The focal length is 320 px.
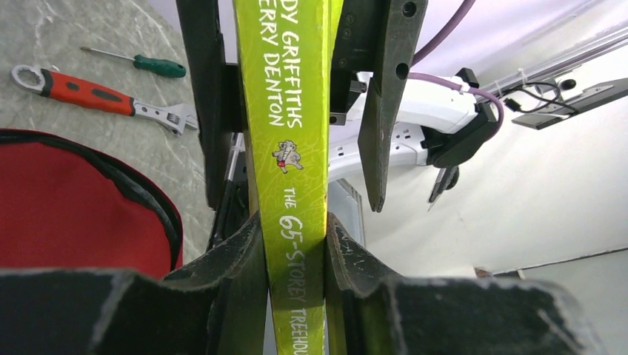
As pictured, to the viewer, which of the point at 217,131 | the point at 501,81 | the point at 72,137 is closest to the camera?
the point at 217,131

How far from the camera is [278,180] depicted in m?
0.11

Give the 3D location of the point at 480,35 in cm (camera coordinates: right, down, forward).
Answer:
(37.9, -32.7, 71.5)

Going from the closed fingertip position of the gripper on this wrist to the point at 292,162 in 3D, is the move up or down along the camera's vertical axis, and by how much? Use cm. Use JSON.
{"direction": "up", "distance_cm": 2.3}

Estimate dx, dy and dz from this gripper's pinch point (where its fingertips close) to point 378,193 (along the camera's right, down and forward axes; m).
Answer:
(0.042, -0.010, 0.028)

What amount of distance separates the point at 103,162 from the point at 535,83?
0.81 m

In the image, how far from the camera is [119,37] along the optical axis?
1.624 feet

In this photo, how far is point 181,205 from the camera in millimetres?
480

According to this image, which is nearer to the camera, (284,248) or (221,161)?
(284,248)

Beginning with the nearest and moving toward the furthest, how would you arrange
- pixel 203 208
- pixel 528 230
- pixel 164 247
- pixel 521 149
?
pixel 164 247, pixel 203 208, pixel 521 149, pixel 528 230

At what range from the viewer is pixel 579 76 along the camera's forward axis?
2.377 ft

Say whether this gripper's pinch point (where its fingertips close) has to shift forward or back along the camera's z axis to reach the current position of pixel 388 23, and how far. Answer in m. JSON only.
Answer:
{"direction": "forward", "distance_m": 0.027}

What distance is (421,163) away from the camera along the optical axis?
0.50 meters

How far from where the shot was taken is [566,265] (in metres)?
1.64

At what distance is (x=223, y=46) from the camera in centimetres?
18.1

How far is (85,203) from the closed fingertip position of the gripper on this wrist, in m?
0.22

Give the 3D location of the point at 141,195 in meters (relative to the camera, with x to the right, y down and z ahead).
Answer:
(-0.175, 0.016, 0.325)

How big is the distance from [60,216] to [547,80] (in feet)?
2.86

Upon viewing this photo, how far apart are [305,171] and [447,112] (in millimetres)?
352

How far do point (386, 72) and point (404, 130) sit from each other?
12.45 inches

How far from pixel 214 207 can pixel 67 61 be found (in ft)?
1.30

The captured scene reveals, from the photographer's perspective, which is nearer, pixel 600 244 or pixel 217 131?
pixel 217 131

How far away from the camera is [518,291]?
3.3 centimetres

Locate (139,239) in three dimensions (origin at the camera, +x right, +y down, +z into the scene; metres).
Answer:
(-0.170, 0.058, 0.310)

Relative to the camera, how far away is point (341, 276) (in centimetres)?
7.4

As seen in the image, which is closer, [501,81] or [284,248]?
[284,248]

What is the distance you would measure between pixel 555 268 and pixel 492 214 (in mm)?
684
